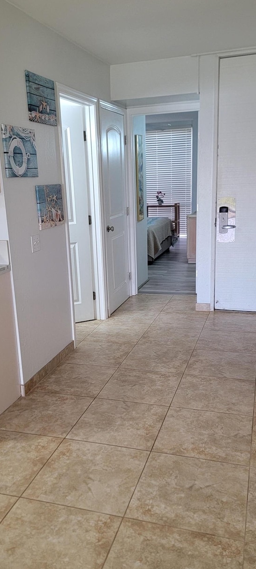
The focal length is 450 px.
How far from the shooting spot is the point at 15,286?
9.63 ft

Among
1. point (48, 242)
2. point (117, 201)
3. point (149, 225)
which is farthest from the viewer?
point (149, 225)

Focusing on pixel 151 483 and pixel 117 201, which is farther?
pixel 117 201

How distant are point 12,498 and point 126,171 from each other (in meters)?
3.98

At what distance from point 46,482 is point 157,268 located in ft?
17.4

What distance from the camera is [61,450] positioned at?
8.00ft

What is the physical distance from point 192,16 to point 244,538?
3.20m

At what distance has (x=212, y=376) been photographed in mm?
3287

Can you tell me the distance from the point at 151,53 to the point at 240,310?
266cm

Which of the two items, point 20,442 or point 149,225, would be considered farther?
point 149,225

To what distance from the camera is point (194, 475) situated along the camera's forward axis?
2.19m

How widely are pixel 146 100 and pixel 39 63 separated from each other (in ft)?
6.05

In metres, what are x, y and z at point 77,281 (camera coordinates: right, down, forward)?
(-0.50, -0.02, 4.49)

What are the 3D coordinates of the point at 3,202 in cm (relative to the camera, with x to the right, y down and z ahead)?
(-76, -50, 276)

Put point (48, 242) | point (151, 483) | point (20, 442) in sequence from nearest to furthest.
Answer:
point (151, 483), point (20, 442), point (48, 242)

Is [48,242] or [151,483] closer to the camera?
[151,483]

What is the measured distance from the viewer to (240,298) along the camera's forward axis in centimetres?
480

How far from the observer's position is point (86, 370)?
350cm

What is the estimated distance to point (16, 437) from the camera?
259 centimetres

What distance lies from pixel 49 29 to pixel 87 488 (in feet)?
10.0

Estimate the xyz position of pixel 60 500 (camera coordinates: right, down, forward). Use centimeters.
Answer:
(-31, 100, 204)

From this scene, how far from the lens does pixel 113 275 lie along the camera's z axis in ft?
16.2

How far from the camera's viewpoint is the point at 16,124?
289cm
